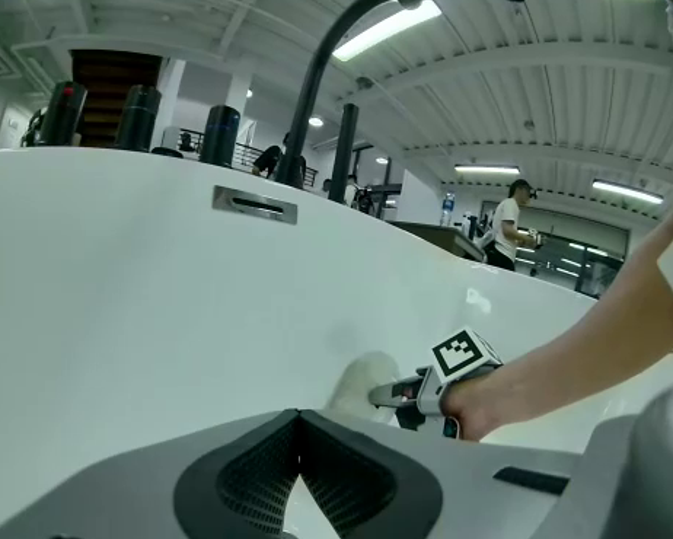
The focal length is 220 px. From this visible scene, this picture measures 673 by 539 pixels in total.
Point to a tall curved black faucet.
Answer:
[338, 37]

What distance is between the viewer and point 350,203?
9.177 ft

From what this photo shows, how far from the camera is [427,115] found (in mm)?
3050

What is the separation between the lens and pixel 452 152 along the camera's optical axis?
376.2 centimetres

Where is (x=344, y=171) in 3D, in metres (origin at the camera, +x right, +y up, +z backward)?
(0.016, 0.161, -0.357)

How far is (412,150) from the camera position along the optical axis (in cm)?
425.1

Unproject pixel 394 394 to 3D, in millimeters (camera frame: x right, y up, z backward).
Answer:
(94, -188, -306)

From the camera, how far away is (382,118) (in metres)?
3.421

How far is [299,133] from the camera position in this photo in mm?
289

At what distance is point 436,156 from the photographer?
13.464ft

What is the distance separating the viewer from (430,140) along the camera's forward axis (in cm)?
375.8
